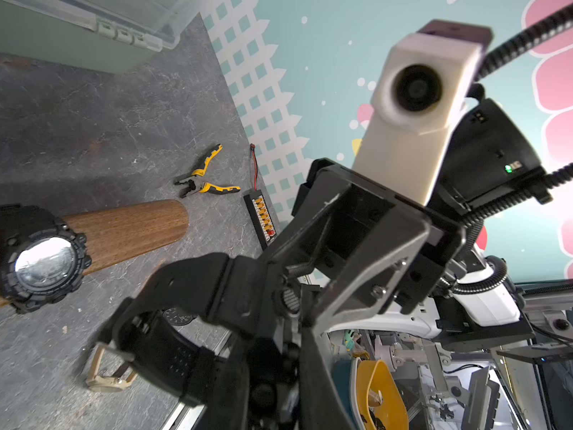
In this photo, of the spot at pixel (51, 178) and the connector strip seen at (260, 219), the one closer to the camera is the spot at pixel (51, 178).
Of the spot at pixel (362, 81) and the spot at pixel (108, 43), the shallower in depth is the spot at pixel (108, 43).
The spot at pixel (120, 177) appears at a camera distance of 316 mm.
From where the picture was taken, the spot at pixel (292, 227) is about 129 mm away.
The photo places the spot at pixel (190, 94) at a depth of 497 mm.
